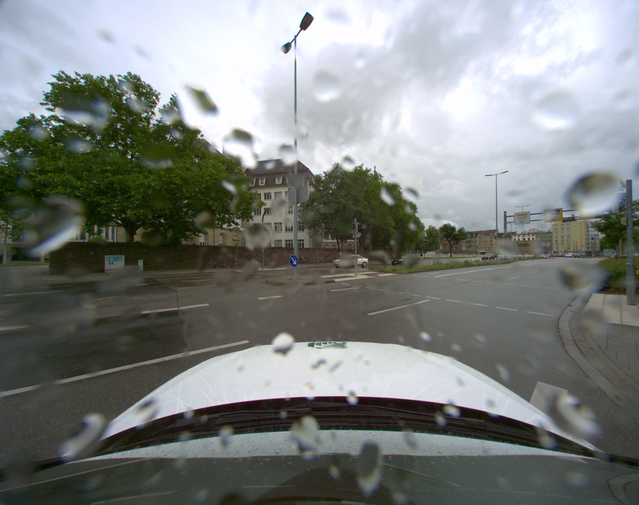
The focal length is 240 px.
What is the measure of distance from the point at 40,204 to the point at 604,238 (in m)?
52.7

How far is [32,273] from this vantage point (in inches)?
669

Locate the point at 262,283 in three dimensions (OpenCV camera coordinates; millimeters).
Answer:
(-2725, 1431, 10554)

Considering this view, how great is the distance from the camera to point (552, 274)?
53.9ft

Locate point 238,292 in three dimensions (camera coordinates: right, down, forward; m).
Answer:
(-2.98, 1.42, 8.35)

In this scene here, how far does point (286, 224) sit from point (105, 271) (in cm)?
3193

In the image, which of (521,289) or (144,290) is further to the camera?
(521,289)

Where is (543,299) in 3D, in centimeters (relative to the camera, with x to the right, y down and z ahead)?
(693, 153, 756)

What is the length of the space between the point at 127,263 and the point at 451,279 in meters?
24.0

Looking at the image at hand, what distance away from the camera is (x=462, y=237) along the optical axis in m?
74.9

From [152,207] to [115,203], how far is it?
1.95 metres

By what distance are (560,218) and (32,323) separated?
46775 mm

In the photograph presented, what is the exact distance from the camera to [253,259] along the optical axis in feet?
91.9

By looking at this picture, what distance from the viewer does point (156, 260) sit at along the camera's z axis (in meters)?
21.1

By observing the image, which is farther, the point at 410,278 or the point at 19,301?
the point at 410,278

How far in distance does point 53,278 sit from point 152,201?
741 centimetres

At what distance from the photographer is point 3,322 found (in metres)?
4.72

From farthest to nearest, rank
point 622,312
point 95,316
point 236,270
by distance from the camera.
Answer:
point 236,270 → point 622,312 → point 95,316

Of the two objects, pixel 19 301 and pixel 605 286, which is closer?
pixel 19 301

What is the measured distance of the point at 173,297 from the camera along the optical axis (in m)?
7.36

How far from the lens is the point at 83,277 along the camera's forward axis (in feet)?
50.2

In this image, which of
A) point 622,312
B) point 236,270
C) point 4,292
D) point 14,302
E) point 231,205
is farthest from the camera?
point 236,270

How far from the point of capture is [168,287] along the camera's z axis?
9619 mm
